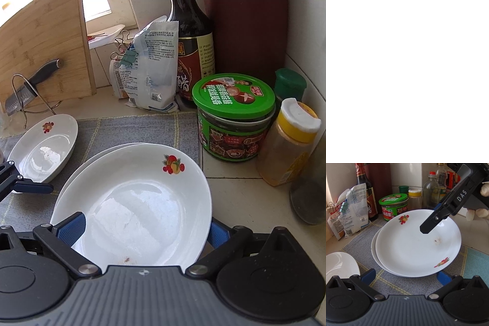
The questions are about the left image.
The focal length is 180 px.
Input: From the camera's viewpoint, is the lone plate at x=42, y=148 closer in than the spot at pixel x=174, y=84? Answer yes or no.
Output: No.
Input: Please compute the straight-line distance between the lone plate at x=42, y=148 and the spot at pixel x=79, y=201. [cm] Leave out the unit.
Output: 23
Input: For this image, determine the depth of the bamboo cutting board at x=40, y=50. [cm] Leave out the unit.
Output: 27
